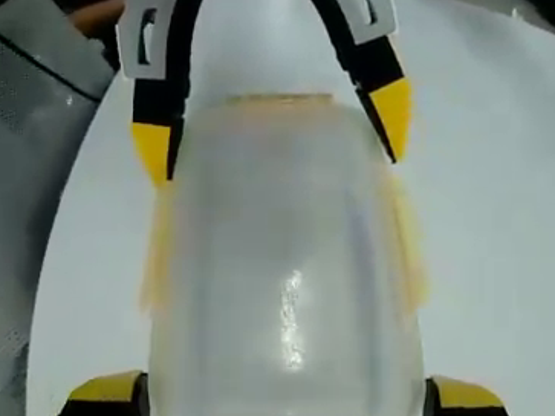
Query: Work out how far the point at (508,227) is from the camera's viewpoint.
(A) 0.04 metres (B) 0.08 metres (C) 0.13 metres (D) 0.21 metres
Result: D
Query: Does the point at (324,19) fall at a range of less than 0.08 metres from the camera?
(A) No (B) Yes
Result: A
Query: Estimate the extra distance from the camera to the point at (496,2) compared with the point at (355,204).
(A) 1.43 metres (B) 0.89 metres (C) 2.29 metres
Result: C
Query: How far back from the lens is the point at (375,328)?
(A) 0.23 metres (B) 0.12 metres
Result: B
Query: what is distance between the point at (355,204) and the point at (379,0)
(A) 0.19 metres (B) 0.77 metres (C) 0.09 metres (D) 0.38 metres
Result: C
Query: What distance separates the point at (379,0) from the camera?
(A) 0.11 metres (B) 0.41 metres (C) 0.21 metres (D) 0.77 metres
Result: A
Query: Estimate how far the point at (496,2) lies from the point at (508,227) in the physical scene.
(A) 1.90 metres (B) 3.93 metres
Result: B
